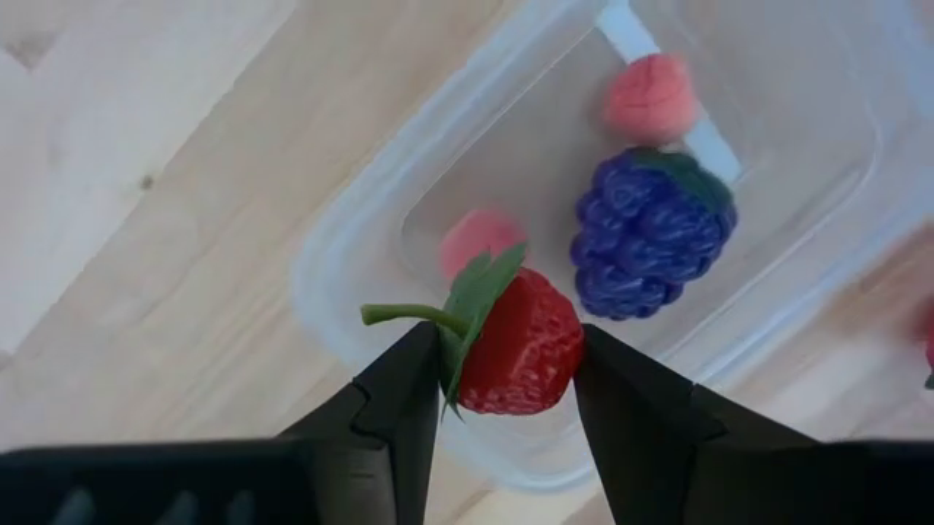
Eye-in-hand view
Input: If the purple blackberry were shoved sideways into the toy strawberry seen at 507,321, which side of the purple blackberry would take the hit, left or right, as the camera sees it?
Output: left
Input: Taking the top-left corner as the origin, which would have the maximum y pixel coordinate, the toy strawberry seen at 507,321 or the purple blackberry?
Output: the toy strawberry
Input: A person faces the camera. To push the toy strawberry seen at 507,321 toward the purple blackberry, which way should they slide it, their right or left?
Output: left
